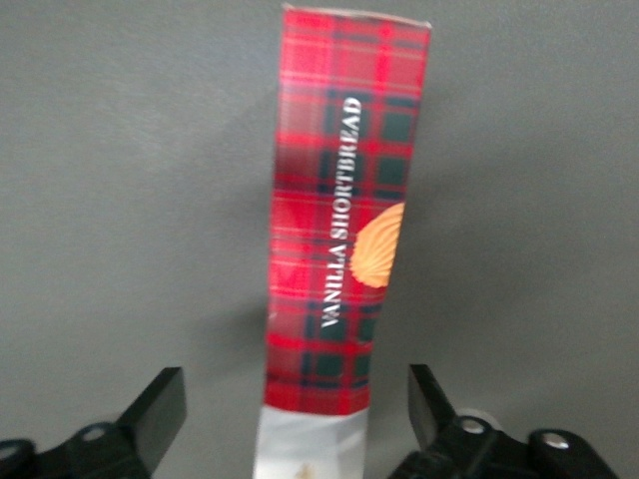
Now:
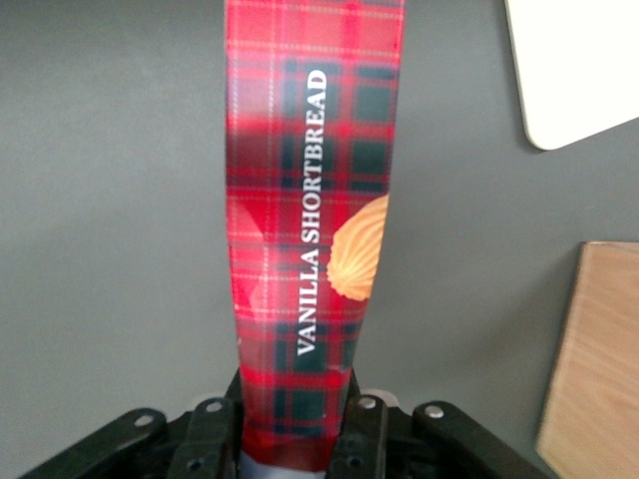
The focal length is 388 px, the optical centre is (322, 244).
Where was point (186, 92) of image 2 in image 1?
out of view
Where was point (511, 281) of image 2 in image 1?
out of view
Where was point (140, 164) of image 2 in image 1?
[68, 141]
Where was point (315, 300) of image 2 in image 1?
moved
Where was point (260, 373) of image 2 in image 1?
moved
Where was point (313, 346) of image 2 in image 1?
moved
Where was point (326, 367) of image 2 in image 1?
moved
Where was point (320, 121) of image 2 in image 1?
moved
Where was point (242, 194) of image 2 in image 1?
moved
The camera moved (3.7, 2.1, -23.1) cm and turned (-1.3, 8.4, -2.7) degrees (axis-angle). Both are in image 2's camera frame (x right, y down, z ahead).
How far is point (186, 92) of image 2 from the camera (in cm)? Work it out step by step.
Same point in image 1: out of view, so can't triangulate
Depth ≈ 39.6 cm
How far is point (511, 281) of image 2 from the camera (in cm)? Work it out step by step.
Same point in image 1: out of view, so can't triangulate
Depth ≈ 53.4 cm
